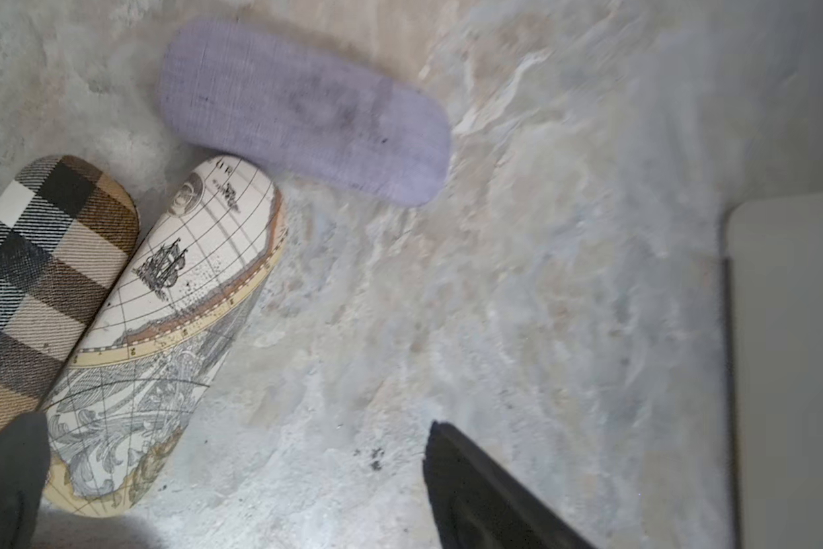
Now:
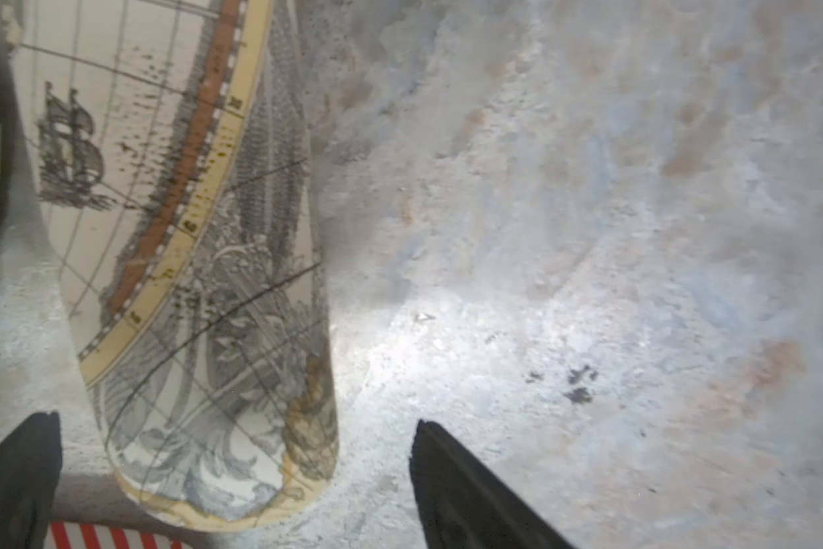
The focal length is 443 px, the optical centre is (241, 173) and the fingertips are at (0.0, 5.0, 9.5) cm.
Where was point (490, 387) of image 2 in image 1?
[337, 456]
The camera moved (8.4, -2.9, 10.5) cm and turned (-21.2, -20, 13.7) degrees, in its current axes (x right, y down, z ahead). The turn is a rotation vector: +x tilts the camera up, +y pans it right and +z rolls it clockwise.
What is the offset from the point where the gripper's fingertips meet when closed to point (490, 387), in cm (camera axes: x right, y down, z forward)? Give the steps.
In image 1: (337, 456)
Lens distortion: small, but non-square pixels can throw off triangulation
Depth ≈ 12.5 cm
Right of the camera ≈ 7.1 cm
Down from the camera ≈ 5.6 cm
Offset = (right, down, depth) − fingertips = (7.1, 5.6, 12.5) − (0.0, 5.0, 9.5) = (7.1, 0.6, 3.0) cm
Is that point where the fingertips would close? no
